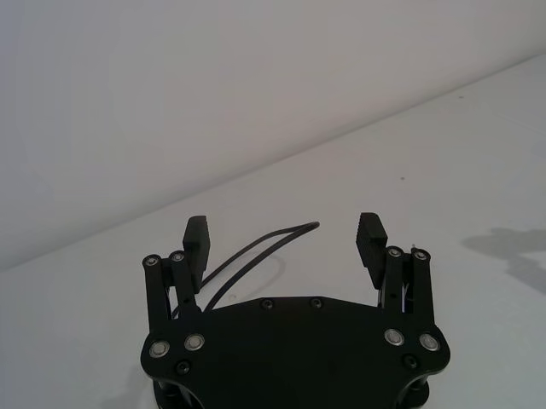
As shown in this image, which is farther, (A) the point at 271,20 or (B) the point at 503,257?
(A) the point at 271,20

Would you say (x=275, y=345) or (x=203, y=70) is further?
(x=203, y=70)

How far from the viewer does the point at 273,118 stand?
50.7cm

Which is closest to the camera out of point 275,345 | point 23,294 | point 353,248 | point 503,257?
point 275,345

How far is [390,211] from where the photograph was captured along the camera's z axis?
0.38m

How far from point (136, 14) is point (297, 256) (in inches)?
12.58

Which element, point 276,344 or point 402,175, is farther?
point 402,175

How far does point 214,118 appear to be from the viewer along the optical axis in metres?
0.47

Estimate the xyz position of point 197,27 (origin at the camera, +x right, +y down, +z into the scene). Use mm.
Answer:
(-91, -213, 402)

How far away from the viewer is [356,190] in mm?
432

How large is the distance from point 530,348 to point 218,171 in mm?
419

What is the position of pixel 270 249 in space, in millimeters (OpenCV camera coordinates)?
(-4, 49, 379)

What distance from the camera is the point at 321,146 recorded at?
0.56 meters

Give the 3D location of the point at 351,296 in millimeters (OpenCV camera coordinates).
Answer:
(68, 80, 297)

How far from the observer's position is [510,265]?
0.28m

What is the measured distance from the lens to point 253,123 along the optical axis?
50.0 centimetres

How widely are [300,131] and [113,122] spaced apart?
270 millimetres

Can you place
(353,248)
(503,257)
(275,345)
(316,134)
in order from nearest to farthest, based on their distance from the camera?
1. (275,345)
2. (503,257)
3. (353,248)
4. (316,134)

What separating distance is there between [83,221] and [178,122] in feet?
0.65

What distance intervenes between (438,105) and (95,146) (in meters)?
0.55

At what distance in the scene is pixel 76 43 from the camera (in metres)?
0.36

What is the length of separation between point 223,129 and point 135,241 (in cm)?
19.8

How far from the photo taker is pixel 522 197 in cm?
34.5
